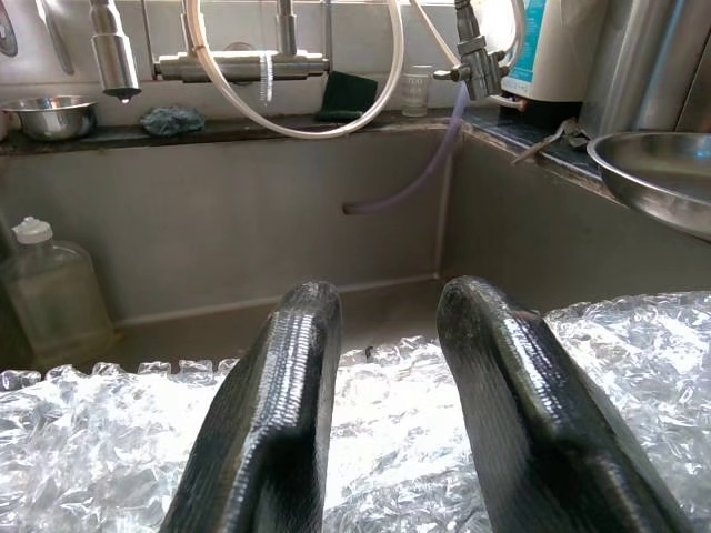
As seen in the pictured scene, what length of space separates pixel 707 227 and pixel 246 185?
0.43 meters

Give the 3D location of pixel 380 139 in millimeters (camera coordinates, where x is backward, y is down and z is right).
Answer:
(-543, -150, 25)

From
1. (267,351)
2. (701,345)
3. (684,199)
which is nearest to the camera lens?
(267,351)

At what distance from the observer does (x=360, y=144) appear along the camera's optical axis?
539mm

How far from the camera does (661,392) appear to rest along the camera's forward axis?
11.8cm

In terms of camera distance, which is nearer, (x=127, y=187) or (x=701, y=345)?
(x=701, y=345)

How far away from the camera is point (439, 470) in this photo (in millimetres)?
105

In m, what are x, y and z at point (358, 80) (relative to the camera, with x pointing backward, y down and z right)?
(-0.547, -0.224, -0.002)

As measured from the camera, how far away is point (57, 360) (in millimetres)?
480

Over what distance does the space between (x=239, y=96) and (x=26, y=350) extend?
35.2cm

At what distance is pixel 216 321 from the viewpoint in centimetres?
56.2

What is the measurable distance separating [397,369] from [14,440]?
0.10m

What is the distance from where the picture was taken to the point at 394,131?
54.2 cm

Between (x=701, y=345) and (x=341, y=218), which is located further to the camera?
(x=341, y=218)

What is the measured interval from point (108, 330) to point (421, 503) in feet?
1.71

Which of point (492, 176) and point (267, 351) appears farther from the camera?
point (492, 176)

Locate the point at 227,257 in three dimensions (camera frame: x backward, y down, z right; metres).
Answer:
(-0.551, -0.006, -0.165)

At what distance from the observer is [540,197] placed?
426mm

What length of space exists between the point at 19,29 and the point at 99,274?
259mm

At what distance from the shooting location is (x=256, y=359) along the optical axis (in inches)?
2.69

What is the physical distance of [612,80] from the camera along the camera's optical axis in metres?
0.39

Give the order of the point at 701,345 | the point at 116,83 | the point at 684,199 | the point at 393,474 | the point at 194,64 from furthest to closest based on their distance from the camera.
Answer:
the point at 194,64
the point at 116,83
the point at 684,199
the point at 701,345
the point at 393,474

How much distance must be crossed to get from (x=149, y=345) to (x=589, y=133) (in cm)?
53.0
